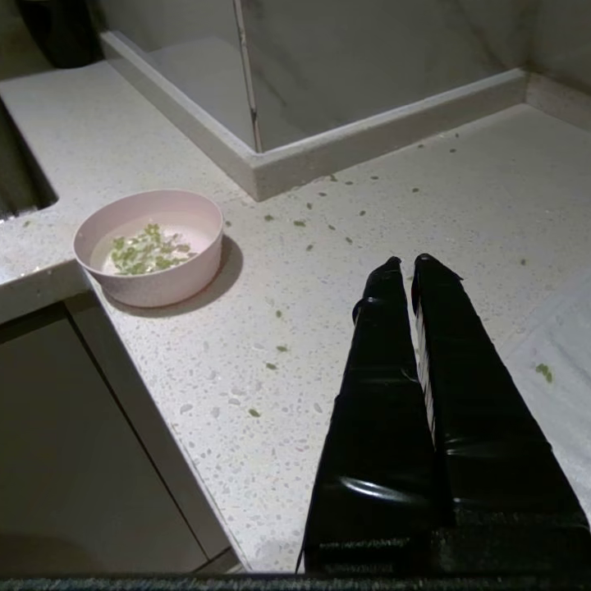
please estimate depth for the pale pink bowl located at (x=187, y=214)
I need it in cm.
In camera coordinates, the pale pink bowl located at (x=187, y=214) has a depth of 49 cm.
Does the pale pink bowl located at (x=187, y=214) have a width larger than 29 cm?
Nope
